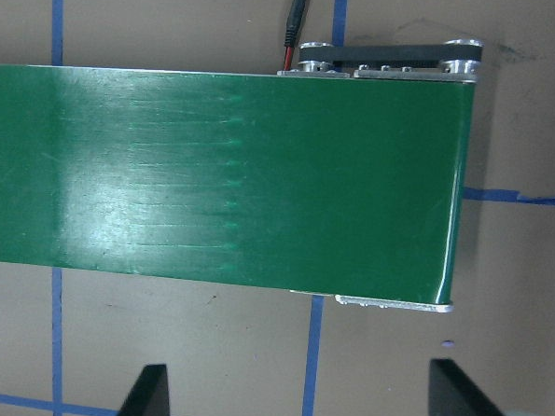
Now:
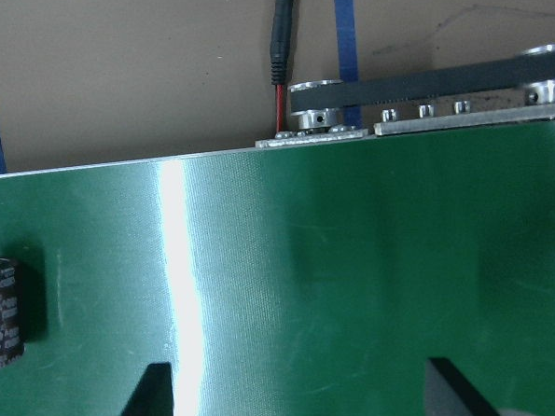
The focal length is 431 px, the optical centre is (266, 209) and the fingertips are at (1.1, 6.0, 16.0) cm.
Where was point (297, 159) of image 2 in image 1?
[304, 85]
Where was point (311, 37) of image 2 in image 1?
[315, 19]
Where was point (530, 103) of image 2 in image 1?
[445, 72]
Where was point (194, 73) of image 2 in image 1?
[228, 28]
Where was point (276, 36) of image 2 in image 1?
[292, 14]
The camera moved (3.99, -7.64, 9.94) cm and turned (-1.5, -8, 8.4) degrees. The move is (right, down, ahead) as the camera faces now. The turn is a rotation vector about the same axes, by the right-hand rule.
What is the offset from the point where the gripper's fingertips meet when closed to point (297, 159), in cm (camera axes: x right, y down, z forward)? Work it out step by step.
Match in image 1: (304, 85)
Lens distortion: small
Without the rotation = (304, 85) rotated by (1.5, 8, -8.4) degrees = (346, 61)
Shift in y = 61 - 159 = -98 px
Pixels from centre = 61 - 209 = -148 px
Depth = (focal length · move down - pixels from centre · move ahead) / shift = (431 · (-7.64) - (-148) · 9.94) / (-98) = (-3292.84 - (-1471.12)) / (-98) = -1821.72 / (-98) = 18.6 cm
Right of the camera = (x - centre x) · depth / focal length = (297 - 266) · 18.6 / 431 = 1.3 cm
Down from the camera = (y - centre y) · depth / focal length = (159 - 209) · 18.6 / 431 = -2.2 cm
From the fingertips = (right, down, depth) - fingertips = (1.3, -2.2, 18.6) - (1.1, 6.0, 16.0) = (0.2, -8.2, 2.6) cm
Between the fingers? no
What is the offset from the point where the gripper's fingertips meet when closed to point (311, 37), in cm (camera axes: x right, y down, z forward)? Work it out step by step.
Match in image 1: (315, 19)
Lens distortion: small
Without the rotation = (315, 19) rotated by (1.5, 8, -8.4) degrees = (348, -9)
Shift in y = -9 - 37 = -46 px
Pixels from centre = -9 - 209 = -218 px
Depth = (focal length · move down - pixels from centre · move ahead) / shift = (431 · (-7.64) - (-218) · 9.94) / (-46) = (-3292.84 - (-2166.92)) / (-46) = -1125.92 / (-46) = 24.5 cm
Right of the camera = (x - centre x) · depth / focal length = (311 - 266) · 24.5 / 431 = 2.6 cm
Down from the camera = (y - centre y) · depth / focal length = (37 - 209) · 24.5 / 431 = -9.8 cm
From the fingertips = (right, down, depth) - fingertips = (2.6, -9.8, 24.5) - (1.1, 6.0, 16.0) = (1.5, -15.8, 8.5) cm
Between the fingers? no
